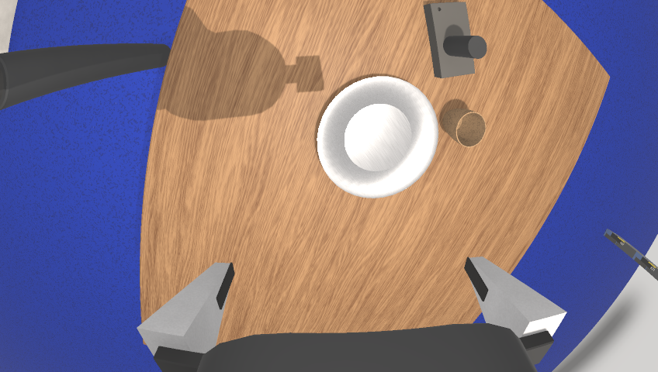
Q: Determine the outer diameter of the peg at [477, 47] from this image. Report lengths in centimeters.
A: 2.6 cm
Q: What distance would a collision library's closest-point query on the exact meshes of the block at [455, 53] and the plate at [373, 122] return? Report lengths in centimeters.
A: 3.0 cm
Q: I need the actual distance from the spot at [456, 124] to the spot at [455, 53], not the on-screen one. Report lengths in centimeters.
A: 8.7 cm
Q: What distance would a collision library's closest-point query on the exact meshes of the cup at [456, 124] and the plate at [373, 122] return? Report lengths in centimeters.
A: 1.0 cm
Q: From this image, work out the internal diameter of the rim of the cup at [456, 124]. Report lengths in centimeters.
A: 4.4 cm
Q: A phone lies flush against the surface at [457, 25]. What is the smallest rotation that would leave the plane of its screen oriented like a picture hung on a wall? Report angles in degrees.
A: 90 degrees
